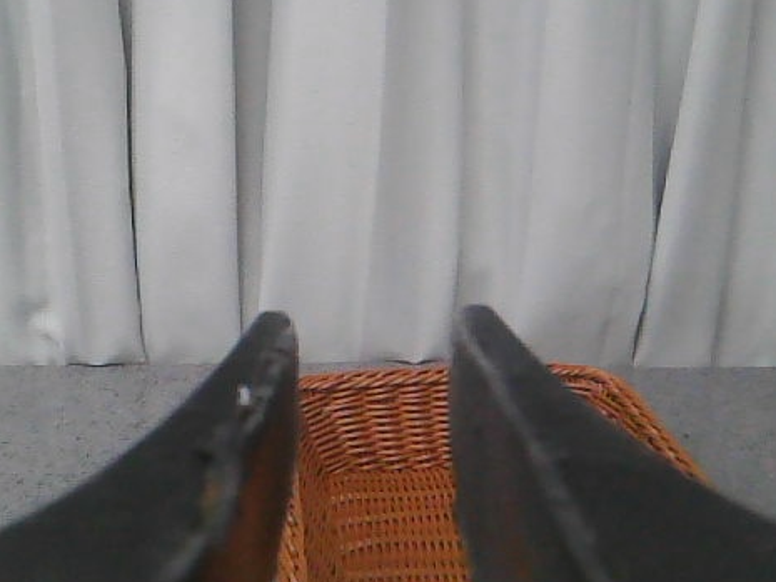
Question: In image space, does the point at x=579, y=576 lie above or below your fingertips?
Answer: below

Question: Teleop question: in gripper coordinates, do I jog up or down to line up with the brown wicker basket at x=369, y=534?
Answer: down

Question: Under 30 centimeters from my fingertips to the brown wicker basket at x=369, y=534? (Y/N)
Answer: N

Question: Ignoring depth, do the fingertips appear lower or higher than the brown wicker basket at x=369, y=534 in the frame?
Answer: higher

